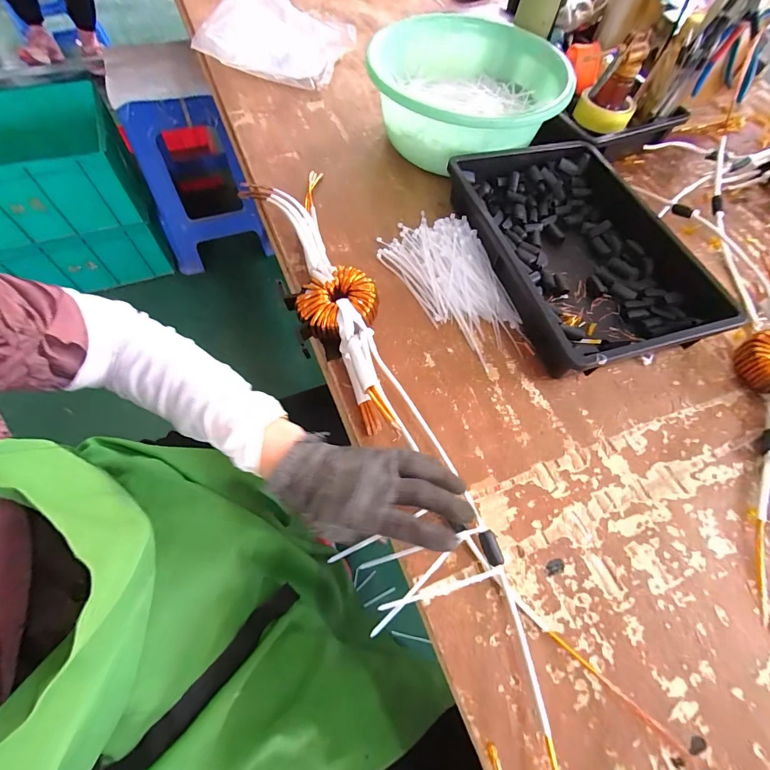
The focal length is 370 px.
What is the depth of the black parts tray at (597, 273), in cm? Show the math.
Opposite edges: (450, 161), (743, 320)
Actual size ≈ 46.3 cm
Size in pixels = √((743 - 450)² + (320 - 161)²) = 333 px
Depth = focal length × actual size / size in pixels = 370 × 46.3 / 333 = 51.4 cm
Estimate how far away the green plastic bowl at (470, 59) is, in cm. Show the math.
Opposite edges: (370, 79), (576, 79)
Actual size ≈ 33.7 cm
Size in pixels = 576 - 370 = 206 px
Depth = focal length × actual size / size in pixels = 370 × 33.7 / 206 = 60.5 cm
